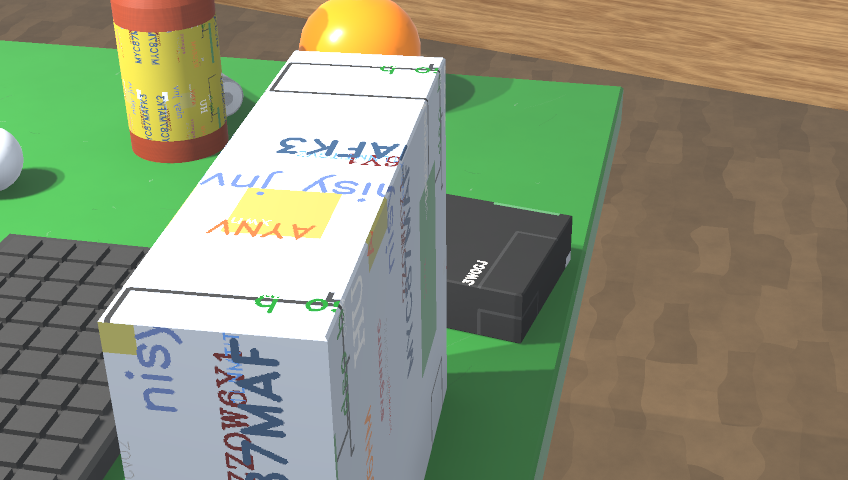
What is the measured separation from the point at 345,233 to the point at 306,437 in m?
0.06

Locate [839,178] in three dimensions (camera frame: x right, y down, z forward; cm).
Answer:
(90.6, -13.4, 261.5)

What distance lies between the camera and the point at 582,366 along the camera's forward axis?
2021 millimetres

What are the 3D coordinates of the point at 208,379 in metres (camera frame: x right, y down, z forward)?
(-0.055, 0.036, 0.309)

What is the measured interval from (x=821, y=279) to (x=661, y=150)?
605mm

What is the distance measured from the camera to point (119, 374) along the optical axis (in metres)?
0.31

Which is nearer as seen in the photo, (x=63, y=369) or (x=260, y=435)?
(x=260, y=435)

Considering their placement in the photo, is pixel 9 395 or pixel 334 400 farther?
pixel 9 395

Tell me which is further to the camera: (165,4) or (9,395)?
(165,4)

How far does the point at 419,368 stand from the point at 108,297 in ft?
0.67

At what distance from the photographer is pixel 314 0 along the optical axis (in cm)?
353.1

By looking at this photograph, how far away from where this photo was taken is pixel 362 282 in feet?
1.10

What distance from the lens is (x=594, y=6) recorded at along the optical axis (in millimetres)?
3122

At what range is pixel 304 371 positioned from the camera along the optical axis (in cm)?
30.2

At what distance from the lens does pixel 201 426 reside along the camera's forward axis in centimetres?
31.7

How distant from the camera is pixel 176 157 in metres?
0.75

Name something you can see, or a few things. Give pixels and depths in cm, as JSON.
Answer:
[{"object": "box", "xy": [501, 265], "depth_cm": 58.1}]

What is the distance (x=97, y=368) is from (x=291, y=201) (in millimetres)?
211
